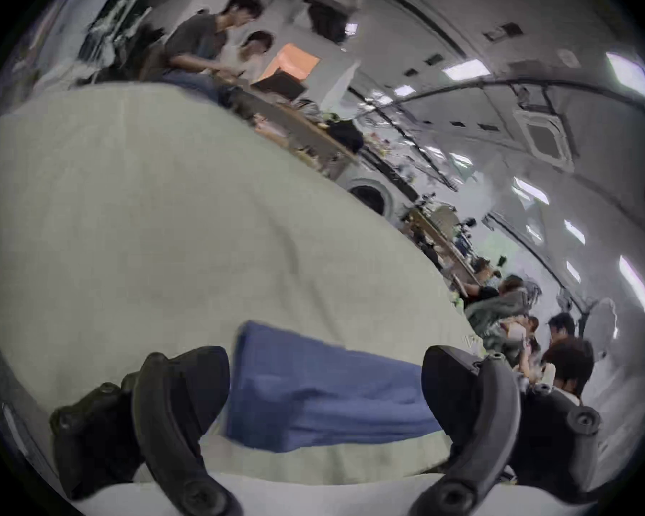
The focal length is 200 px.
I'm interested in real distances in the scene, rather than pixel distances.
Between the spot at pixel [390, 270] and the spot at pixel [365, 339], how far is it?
33.7 cm.
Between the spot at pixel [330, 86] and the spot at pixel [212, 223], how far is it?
633.7 cm.
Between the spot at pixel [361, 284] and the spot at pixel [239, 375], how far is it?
29.9 cm.
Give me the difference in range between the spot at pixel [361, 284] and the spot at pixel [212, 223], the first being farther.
16.0 cm.
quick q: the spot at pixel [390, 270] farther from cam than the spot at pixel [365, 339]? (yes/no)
Yes.
